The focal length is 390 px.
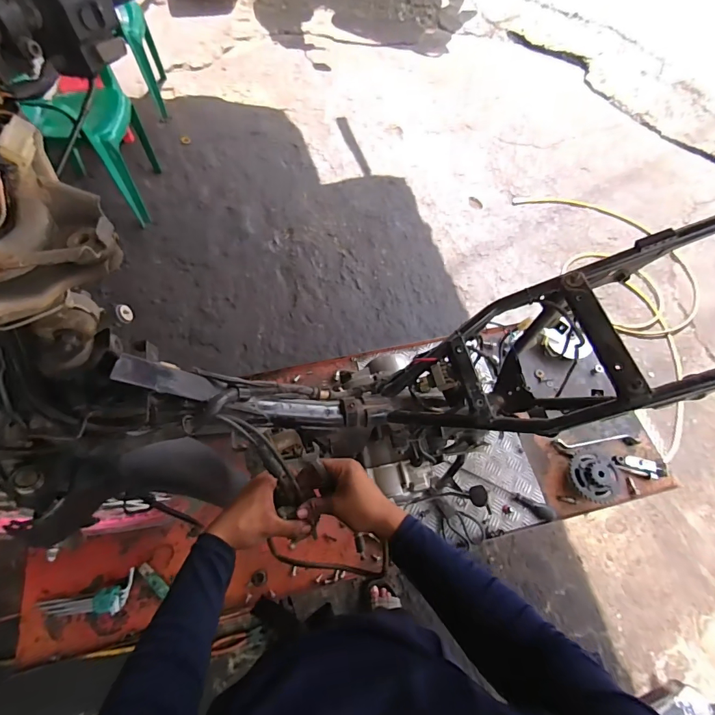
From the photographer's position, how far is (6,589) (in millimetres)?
933

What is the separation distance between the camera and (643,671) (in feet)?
4.145

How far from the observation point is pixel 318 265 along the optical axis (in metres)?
1.970

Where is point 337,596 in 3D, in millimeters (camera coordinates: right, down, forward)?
(-66, 800, 1320)

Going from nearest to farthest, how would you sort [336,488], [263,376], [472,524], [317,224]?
1. [336,488]
2. [472,524]
3. [263,376]
4. [317,224]

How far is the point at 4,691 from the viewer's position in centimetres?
119.9

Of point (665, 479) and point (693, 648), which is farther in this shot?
point (693, 648)

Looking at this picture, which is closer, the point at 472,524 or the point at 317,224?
the point at 472,524

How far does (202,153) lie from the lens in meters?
2.291

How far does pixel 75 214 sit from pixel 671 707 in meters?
1.757

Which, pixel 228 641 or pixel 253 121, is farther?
pixel 253 121

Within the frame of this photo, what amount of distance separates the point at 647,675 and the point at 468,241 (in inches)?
72.36

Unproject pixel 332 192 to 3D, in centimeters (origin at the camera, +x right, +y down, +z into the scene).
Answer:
(-14.2, -93.7, 223.4)

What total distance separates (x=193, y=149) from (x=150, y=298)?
1082 mm

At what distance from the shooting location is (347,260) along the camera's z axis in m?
1.990

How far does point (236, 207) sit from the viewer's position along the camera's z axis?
82.34 inches

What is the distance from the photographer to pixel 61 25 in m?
0.286

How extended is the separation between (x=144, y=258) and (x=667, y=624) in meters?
2.535

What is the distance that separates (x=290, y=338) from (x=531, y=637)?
4.860 feet

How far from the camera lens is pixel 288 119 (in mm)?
2497

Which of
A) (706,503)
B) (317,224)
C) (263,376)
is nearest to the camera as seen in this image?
(263,376)

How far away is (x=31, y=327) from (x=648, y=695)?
184.0 centimetres

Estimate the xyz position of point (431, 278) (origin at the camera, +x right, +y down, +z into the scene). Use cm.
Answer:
(36.8, -39.0, 194.9)
